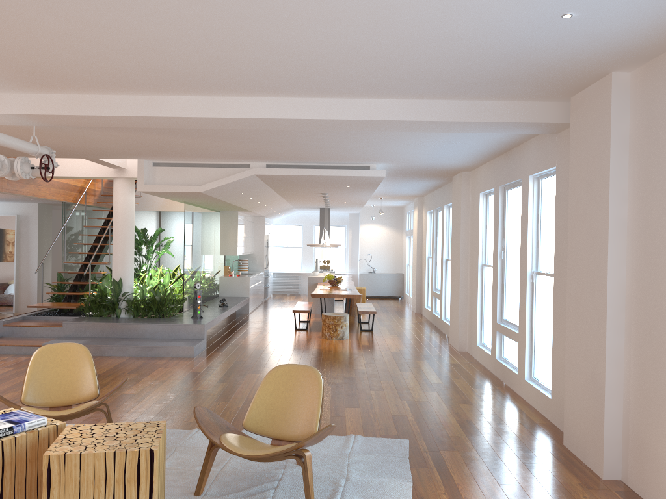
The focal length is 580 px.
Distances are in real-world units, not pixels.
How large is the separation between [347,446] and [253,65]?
2914 mm

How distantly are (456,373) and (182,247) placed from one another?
8201 mm

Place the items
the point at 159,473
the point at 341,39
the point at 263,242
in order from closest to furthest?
the point at 159,473 → the point at 341,39 → the point at 263,242

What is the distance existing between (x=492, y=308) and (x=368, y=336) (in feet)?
10.2

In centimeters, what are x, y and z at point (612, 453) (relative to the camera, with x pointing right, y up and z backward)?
(192, -140, -396)

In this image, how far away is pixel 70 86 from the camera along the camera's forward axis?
4.53 meters

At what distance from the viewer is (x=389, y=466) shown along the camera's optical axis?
4133 millimetres

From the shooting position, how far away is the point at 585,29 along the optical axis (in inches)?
125

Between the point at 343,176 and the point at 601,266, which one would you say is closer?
the point at 601,266

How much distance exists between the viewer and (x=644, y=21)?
3052mm

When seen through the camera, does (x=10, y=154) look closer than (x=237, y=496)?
No

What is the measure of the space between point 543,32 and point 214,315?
7.40 meters

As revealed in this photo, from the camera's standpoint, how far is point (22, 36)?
3.43 metres

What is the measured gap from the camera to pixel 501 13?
9.75 ft

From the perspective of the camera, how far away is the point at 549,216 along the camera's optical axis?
5700mm

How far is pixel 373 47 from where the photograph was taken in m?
3.53

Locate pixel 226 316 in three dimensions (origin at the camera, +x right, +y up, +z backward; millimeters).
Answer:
(-1871, -1173, -10146)

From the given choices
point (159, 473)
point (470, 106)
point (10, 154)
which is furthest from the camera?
point (10, 154)

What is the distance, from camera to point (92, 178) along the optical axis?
9282 mm

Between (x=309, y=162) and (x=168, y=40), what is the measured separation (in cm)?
457

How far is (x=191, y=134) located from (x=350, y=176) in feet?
8.51

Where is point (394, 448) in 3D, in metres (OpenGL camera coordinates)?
(0.48, -1.55, -4.49)

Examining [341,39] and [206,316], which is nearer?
[341,39]
